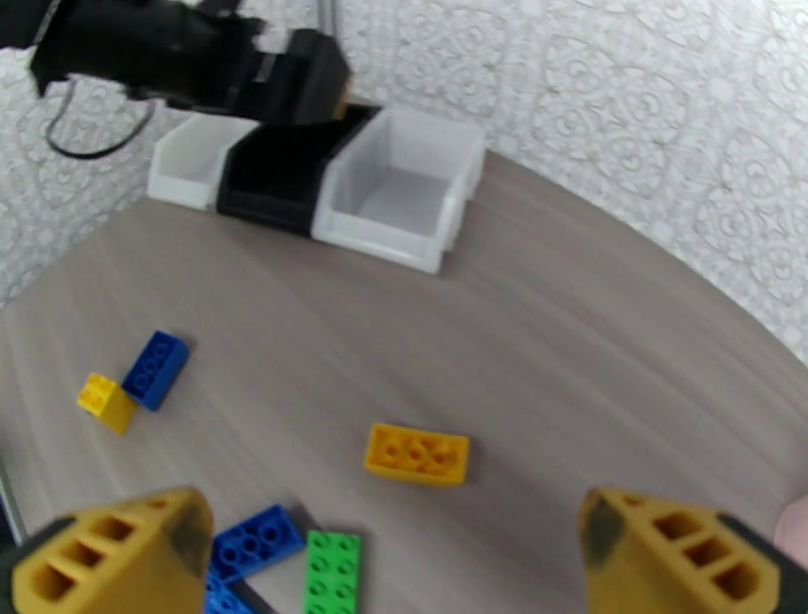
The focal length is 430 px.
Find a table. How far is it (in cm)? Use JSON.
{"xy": [566, 334], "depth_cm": 35.4}
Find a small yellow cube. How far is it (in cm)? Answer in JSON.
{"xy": [104, 401], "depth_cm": 25.7}
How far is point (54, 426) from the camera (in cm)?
27.1
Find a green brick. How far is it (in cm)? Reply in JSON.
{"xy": [333, 572], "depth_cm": 21.7}
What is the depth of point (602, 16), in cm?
33.7
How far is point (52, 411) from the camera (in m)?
0.28
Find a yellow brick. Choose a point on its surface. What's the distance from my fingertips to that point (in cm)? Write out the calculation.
Where the fingertips would meet: pixel (409, 519), depth ≈ 9.0 cm
Yellow brick: pixel (417, 453), depth ≈ 27.1 cm
Ahead = object depth − fingertip depth = 27.1 − 9.0 = 18.1 cm
Right of the fingertips ≈ 0.9 cm
Down from the fingertips ≈ 4.7 cm
Total distance = √(ahead² + right² + down²) = √(18.1² + 0.9² + 4.7²) = 18.7 cm
